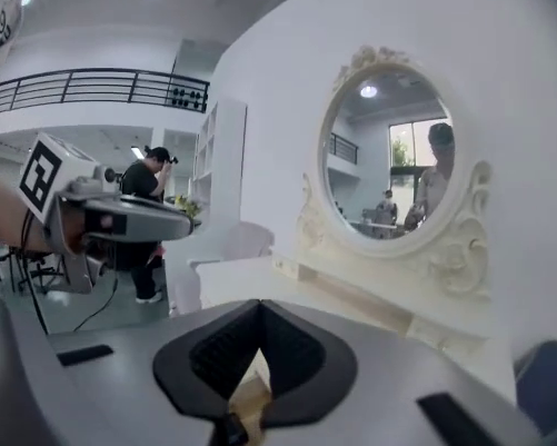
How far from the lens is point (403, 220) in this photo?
1.433 feet

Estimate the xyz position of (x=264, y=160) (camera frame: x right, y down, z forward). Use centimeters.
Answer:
(-8.1, -36.9, 95.4)

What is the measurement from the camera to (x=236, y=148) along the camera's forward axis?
1.17 metres

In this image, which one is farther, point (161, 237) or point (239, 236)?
point (239, 236)

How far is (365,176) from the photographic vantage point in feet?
1.75

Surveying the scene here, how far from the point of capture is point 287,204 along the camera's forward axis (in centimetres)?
80.6

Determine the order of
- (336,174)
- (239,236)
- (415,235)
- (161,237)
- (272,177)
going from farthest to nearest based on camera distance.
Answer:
1. (239,236)
2. (272,177)
3. (336,174)
4. (415,235)
5. (161,237)

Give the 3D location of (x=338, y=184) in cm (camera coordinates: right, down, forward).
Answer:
(22.6, -14.4, 61.0)

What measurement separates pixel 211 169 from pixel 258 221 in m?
0.53

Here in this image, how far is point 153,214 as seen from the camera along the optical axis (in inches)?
4.95

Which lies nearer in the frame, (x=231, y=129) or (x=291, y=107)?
(x=291, y=107)

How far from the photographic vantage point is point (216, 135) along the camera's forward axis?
1084 millimetres

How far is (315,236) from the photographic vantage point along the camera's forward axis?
644mm

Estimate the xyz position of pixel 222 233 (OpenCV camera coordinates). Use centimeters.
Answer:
(-40.7, 7.5, 118.8)

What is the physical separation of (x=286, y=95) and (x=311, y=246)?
80.1 centimetres

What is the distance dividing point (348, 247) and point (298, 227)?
229 mm

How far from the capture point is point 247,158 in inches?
43.66

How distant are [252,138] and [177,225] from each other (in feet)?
3.57

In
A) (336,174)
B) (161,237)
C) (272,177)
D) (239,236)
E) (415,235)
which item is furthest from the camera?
(239,236)

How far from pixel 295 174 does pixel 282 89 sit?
20.94 inches

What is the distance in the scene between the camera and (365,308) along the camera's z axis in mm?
426

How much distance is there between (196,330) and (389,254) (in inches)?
20.29
